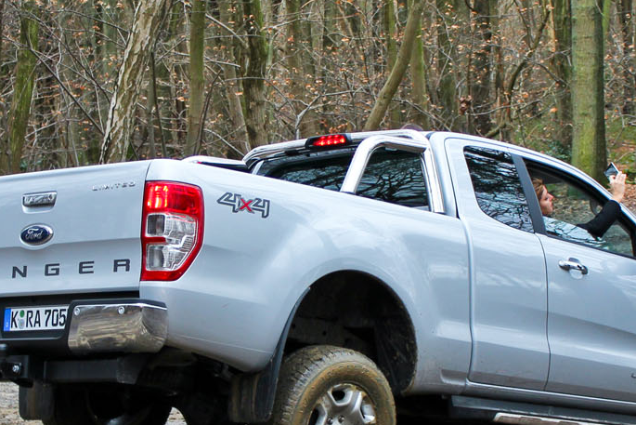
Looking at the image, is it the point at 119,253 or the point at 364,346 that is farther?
the point at 364,346

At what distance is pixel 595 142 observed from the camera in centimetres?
1927

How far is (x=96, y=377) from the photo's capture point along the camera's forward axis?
5702mm

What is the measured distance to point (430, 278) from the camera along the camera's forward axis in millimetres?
6410

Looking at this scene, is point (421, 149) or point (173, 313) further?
point (421, 149)

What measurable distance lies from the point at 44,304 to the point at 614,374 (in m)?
3.44

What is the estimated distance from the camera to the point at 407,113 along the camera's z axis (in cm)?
2732

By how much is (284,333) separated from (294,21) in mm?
20164

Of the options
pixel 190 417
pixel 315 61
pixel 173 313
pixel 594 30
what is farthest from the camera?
pixel 315 61

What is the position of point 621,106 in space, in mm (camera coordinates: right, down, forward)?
(8743, -3043, 35808)

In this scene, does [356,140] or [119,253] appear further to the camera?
[356,140]

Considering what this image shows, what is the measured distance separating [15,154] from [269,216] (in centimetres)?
1545

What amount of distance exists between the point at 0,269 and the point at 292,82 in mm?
20781

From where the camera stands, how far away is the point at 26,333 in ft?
19.3

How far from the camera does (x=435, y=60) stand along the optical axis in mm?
30401

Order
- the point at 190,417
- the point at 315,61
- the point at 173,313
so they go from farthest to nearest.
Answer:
the point at 315,61, the point at 190,417, the point at 173,313

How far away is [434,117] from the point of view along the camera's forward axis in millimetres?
27757

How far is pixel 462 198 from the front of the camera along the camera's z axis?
6853mm

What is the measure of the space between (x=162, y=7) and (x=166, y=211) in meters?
9.79

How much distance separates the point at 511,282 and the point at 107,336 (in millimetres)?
2397

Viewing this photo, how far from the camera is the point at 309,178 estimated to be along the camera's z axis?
707 cm

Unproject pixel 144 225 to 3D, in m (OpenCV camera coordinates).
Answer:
(-0.76, 0.06, 5.47)

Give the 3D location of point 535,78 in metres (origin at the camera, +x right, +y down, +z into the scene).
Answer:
(5.82, -3.57, 33.36)
